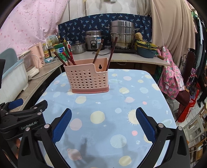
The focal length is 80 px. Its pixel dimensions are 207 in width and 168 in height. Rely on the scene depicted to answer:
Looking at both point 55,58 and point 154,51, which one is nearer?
point 154,51

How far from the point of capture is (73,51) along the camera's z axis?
0.841m

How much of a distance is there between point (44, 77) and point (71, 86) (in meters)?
0.249

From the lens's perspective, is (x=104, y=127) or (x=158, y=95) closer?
(x=104, y=127)

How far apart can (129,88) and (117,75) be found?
14.2 centimetres

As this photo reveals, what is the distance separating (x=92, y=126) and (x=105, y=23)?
1.198m

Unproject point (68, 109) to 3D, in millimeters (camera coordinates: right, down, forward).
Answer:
(-46, 29, 93)

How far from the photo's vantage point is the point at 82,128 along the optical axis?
0.240 metres

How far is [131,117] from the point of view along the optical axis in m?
0.260

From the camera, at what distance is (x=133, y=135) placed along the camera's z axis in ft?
0.675

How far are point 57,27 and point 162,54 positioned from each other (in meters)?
1.593

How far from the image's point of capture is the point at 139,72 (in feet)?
1.664

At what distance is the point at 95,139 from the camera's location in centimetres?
20.8

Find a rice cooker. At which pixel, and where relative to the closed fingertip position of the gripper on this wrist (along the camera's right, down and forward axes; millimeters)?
(94, 40), offset (-108, -567, 670)

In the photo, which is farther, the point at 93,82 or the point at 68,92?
the point at 68,92

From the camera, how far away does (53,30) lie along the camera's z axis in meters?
0.800

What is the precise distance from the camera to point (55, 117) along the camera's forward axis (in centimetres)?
27.0

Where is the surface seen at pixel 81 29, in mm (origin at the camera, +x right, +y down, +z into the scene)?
(-335, -858, 930)

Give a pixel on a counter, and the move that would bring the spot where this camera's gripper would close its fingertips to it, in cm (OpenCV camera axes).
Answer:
(129,57), offset (24.0, -31.9, 56.7)
